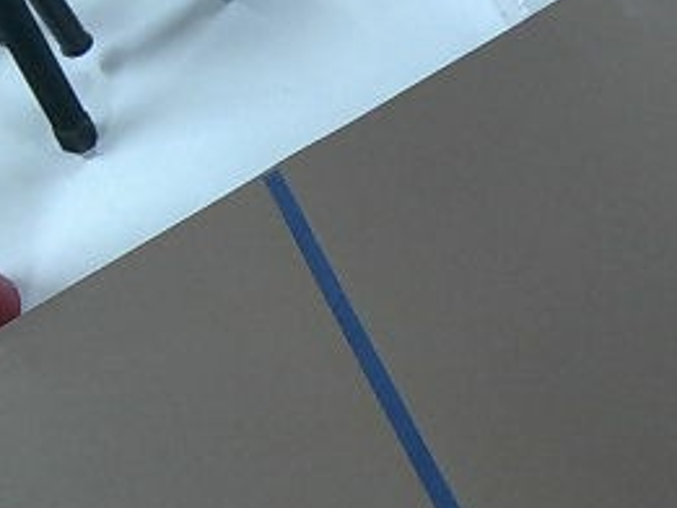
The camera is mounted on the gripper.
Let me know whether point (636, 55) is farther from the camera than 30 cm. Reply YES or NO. YES
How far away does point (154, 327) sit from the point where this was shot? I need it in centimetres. 64.5
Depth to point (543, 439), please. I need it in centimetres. 54.3
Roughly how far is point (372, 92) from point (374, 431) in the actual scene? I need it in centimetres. 30.2
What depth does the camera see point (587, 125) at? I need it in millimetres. 614
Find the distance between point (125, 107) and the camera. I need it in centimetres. 87.7
